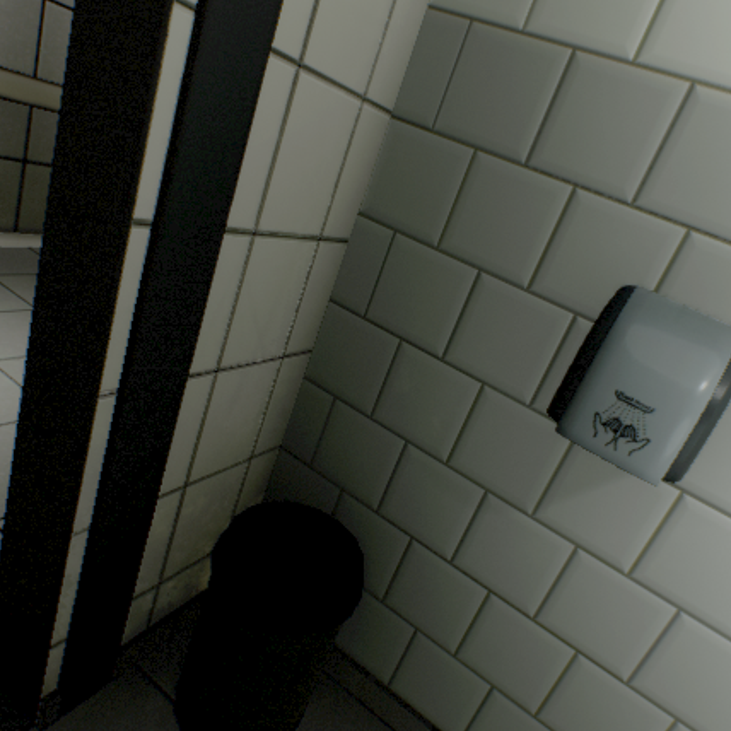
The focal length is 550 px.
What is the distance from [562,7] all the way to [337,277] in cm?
81

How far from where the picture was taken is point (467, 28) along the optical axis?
1241 millimetres

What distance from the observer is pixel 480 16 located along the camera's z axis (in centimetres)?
122

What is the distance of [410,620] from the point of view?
1573 mm

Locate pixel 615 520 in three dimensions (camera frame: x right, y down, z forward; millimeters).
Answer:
(585, 359, 1232)

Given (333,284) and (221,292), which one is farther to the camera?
(333,284)

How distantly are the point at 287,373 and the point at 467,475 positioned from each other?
22.4 inches

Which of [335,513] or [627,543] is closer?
[627,543]

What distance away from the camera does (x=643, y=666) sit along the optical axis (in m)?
1.25

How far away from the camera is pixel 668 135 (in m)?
1.07

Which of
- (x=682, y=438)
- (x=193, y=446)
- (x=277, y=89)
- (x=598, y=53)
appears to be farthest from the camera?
(x=193, y=446)

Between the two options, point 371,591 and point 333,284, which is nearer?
point 333,284

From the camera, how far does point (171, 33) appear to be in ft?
2.73

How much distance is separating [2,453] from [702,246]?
241 centimetres

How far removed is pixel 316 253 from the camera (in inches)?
54.9

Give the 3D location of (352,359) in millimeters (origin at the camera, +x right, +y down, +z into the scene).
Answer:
(-30, -17, 1539)

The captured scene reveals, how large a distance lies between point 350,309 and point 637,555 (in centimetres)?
94

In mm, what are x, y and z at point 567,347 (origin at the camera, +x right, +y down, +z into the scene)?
(470, -42, 1230)

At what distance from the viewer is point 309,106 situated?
1.13 metres

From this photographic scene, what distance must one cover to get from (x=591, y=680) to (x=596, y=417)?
0.76 m

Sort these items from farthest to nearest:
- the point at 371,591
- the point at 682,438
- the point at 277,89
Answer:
the point at 371,591, the point at 277,89, the point at 682,438

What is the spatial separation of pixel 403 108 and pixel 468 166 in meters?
0.23

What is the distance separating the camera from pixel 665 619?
1.21 meters
